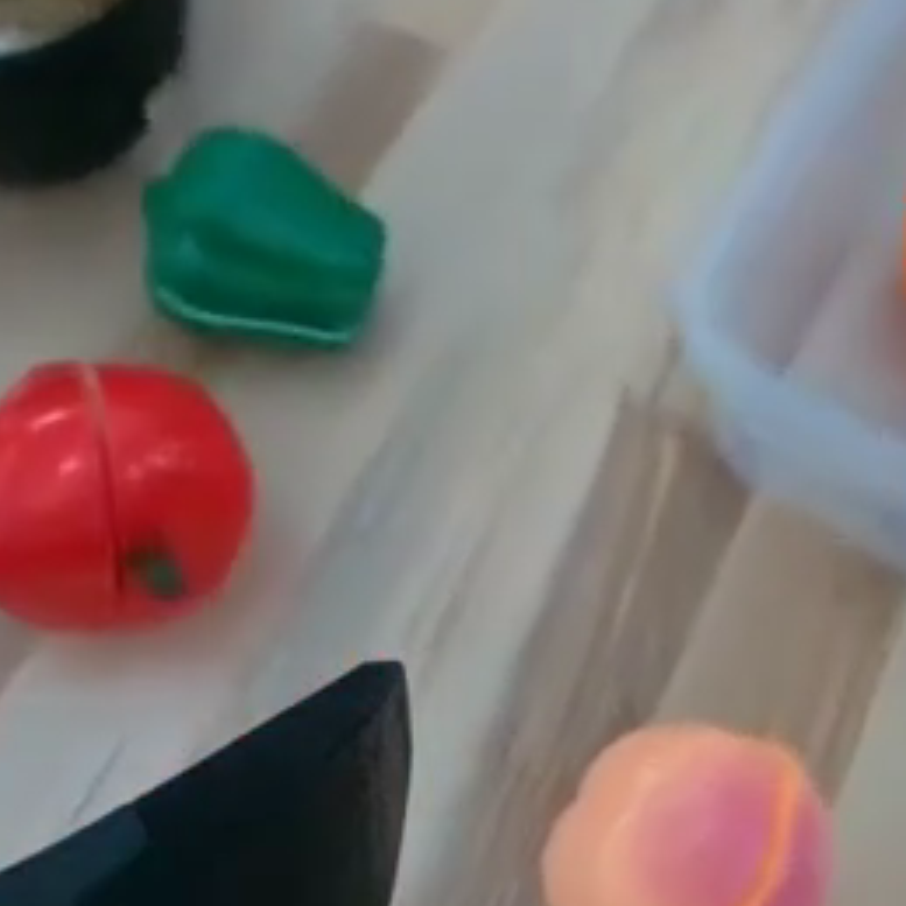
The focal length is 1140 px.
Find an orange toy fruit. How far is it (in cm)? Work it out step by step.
Pixel: (687, 858)
Opposite edges: (552, 834), (824, 898)
Apparent size = sqrt((824 - 552)**2 + (898 - 834)**2) = 279 px
True size ~ 5.2 cm
Distance = focal length * true size / apparent size = 1140 * 5.2 / 279 = 21.2 cm
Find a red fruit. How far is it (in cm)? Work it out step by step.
Pixel: (103, 484)
Opposite edges: (103, 365), (103, 627)
Apparent size = 627 - 365 = 262 px
True size ~ 5.3 cm
Distance = focal length * true size / apparent size = 1140 * 5.3 / 262 = 23.1 cm
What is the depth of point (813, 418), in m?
0.21
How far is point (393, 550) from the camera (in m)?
0.27
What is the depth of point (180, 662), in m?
0.25
